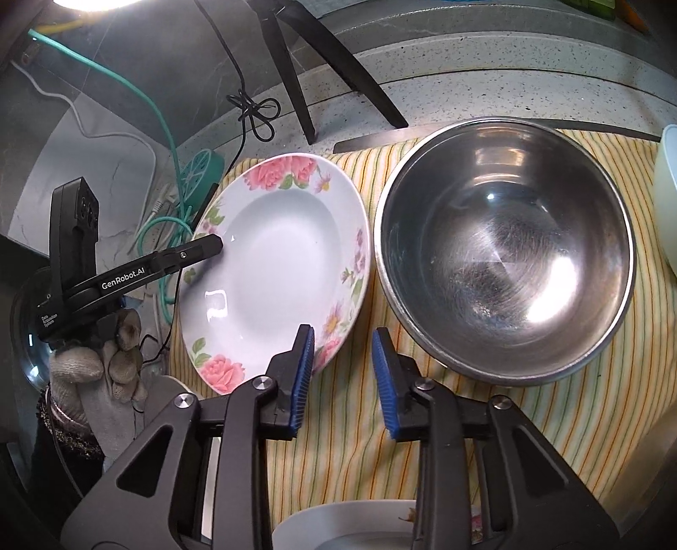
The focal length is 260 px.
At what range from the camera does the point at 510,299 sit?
0.100 metres

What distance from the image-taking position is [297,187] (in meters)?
0.184

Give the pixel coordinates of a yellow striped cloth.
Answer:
[571,406]

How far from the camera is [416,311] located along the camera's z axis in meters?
0.091

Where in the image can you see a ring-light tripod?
(336, 53)

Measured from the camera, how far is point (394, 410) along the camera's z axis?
0.072 m

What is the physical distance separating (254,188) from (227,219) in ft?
0.124

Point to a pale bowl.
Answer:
(667,199)

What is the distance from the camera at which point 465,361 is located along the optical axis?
0.241 ft

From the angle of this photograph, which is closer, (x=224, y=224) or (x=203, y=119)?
(x=224, y=224)

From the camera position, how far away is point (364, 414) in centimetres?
13.4

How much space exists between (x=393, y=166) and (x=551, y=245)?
0.405 feet

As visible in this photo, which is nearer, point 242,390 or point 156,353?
point 242,390

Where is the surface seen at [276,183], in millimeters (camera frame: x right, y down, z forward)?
(-49, -67, 194)

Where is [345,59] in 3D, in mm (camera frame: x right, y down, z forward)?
(5, -177, 167)

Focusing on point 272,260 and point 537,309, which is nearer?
point 537,309

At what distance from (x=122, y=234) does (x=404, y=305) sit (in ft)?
1.660

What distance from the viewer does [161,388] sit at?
0.196 meters

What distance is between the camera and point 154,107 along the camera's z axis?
216 mm

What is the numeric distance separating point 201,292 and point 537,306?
236mm
